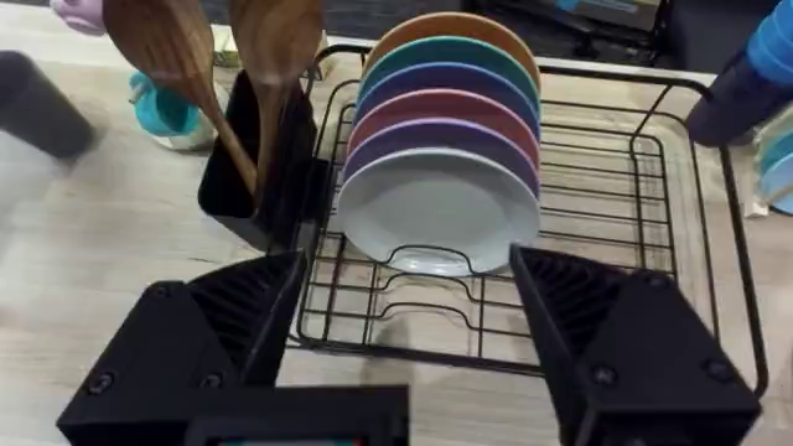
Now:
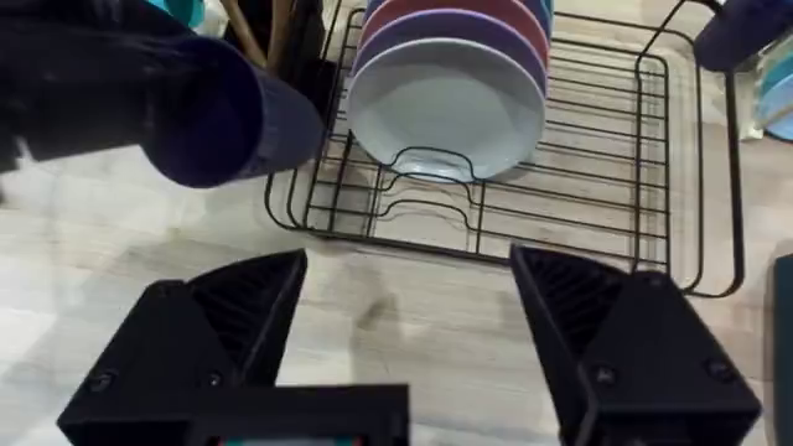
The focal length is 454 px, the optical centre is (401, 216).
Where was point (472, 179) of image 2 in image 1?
[471, 273]
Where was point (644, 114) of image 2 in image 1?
[643, 196]
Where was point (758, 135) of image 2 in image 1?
[764, 212]
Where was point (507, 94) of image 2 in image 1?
[498, 194]
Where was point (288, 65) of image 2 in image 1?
[276, 174]
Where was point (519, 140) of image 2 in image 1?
[516, 233]
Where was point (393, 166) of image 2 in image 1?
[388, 263]
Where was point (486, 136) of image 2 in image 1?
[481, 232]
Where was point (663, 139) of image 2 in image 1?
[665, 221]
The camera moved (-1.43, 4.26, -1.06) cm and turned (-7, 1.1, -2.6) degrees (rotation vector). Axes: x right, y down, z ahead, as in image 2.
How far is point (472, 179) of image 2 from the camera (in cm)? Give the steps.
Same point in image 1: (471, 273)
Lens distortion: small
Without the rotation = (471, 273) rotated by (7, -1.1, 2.6) degrees = (460, 220)
Shift in y = 220 - 179 = 41 px
Pixels from centre = 220 - 216 = 4 px
Depth = (focal length * move down - pixels from centre * move ahead) / shift = (454 * 4.26 - 4 * (-1.06)) / 41 = (1934.04 - (-4.24)) / 41 = 1938.28 / 41 = 47.3 cm
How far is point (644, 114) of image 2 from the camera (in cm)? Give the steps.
Same point in image 1: (643, 196)
Lens distortion: small
Without the rotation = (643, 196) rotated by (7, -1.1, 2.6) degrees = (637, 151)
Shift in y = 151 - 114 = 37 px
Pixels from centre = 151 - 216 = -65 px
Depth = (focal length * move down - pixels from centre * move ahead) / shift = (454 * 4.26 - (-65) * (-1.06)) / 37 = (1934.04 - 68.9) / 37 = 1865.14 / 37 = 50.4 cm
